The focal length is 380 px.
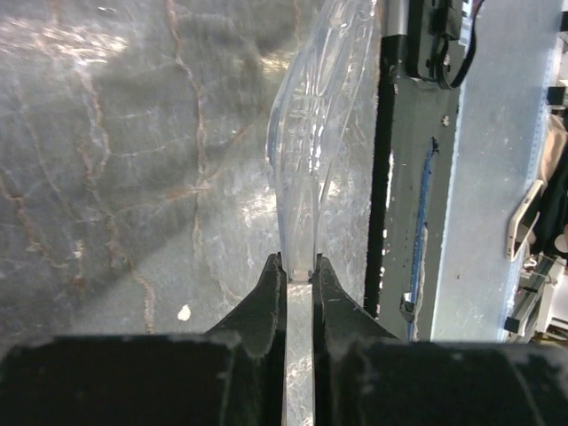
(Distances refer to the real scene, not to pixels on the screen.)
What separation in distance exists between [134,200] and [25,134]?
0.04 m

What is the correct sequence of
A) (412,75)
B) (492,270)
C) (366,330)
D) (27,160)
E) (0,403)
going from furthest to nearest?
(492,270) → (412,75) → (27,160) → (366,330) → (0,403)

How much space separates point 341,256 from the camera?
254 millimetres

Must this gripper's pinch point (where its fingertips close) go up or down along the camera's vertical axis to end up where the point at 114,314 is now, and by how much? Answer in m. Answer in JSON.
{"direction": "down", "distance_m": 0.019}

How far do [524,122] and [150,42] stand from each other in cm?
56.8

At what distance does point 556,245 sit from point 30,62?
3.786 feet

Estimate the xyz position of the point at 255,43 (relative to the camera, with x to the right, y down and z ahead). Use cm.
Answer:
(-1.2, -7.4, 16.9)

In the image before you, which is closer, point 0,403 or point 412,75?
point 0,403

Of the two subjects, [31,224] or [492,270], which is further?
[492,270]

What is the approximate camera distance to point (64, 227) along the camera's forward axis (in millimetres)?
129

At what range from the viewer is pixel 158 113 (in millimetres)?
144

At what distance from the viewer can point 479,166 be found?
420 millimetres

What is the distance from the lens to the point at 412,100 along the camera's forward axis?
281 millimetres

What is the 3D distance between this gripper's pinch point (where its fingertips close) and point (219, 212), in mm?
47

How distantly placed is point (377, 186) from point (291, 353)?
0.13m

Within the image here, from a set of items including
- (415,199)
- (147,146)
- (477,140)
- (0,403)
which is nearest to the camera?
(0,403)

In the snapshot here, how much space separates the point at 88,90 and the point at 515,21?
18.52 inches

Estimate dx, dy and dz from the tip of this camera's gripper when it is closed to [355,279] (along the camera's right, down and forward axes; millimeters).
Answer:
(45, 29, 124)

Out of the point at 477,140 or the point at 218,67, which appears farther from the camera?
the point at 477,140

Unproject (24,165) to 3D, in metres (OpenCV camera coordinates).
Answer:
(-0.077, -0.014, 0.118)

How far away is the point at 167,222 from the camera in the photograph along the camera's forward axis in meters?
0.16

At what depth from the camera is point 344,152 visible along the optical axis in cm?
23.4

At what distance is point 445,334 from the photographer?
0.45 m

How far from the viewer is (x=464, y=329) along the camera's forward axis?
1.668 feet

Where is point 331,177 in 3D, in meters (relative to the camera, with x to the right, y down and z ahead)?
(0.028, -0.021, 0.227)

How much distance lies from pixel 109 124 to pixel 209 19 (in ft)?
0.19

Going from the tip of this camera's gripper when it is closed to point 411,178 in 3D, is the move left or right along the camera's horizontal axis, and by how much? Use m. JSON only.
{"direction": "right", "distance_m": 0.096}
